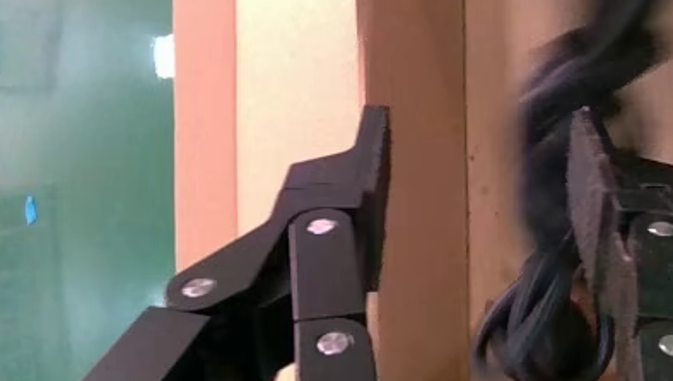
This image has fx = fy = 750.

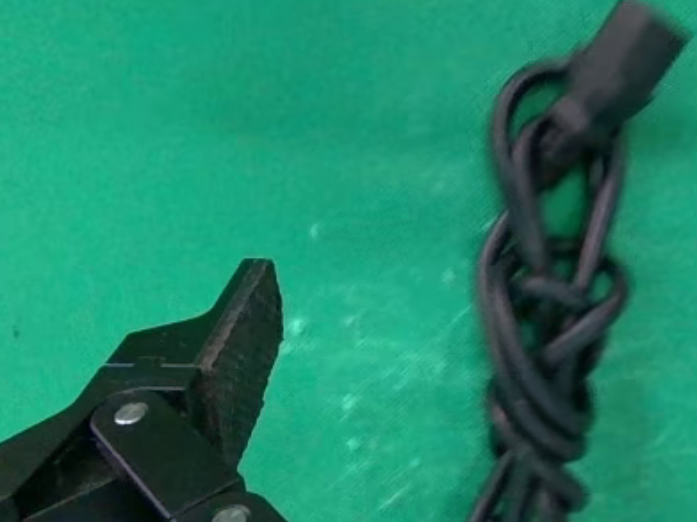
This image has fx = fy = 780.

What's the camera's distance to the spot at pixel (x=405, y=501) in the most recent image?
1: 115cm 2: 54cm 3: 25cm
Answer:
3
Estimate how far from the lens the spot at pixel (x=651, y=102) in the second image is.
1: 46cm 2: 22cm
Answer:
2
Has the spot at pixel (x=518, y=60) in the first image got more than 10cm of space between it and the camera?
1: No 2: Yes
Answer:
2
